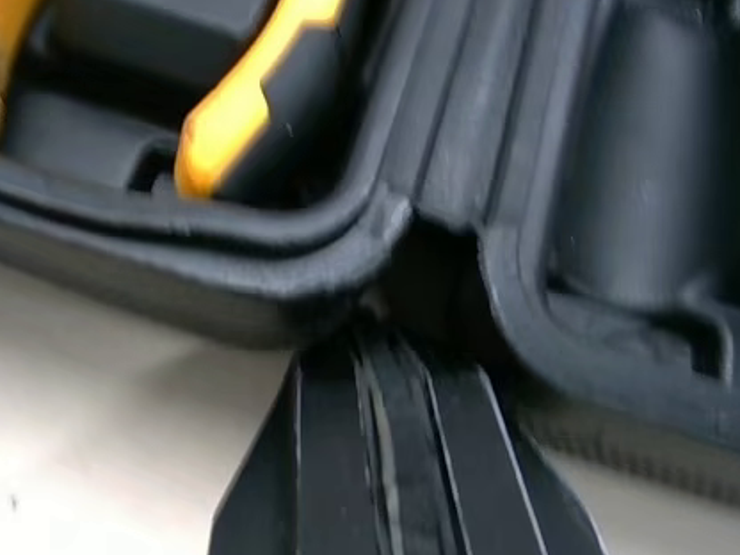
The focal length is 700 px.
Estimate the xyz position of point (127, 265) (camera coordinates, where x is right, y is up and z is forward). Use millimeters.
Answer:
(-26, 1, 73)

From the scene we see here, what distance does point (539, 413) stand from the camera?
0.079 meters

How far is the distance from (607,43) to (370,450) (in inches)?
3.30

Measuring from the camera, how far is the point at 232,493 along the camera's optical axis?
0.063 meters

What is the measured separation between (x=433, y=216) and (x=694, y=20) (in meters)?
0.079

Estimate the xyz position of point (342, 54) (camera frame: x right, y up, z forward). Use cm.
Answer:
(-0.4, 3.0, 9.6)

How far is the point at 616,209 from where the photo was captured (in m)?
0.102

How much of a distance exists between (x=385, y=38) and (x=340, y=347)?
0.043 metres

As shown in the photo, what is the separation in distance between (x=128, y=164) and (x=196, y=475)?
4.4 centimetres

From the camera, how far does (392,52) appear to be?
90 millimetres

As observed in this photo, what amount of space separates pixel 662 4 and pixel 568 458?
8.3cm

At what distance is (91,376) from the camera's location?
0.096m

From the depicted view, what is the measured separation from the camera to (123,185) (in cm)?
9.5

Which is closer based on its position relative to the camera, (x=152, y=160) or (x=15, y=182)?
(x=15, y=182)

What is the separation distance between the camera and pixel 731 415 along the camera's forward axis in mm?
73

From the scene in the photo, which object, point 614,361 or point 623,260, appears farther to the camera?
point 623,260

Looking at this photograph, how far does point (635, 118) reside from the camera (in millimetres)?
112

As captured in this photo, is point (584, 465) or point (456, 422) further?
point (584, 465)

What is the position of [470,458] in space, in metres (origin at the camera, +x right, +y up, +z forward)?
(0.009, -0.016, 0.063)

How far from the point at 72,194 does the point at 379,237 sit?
0.105 feet

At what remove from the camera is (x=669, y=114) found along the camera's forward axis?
0.372 feet
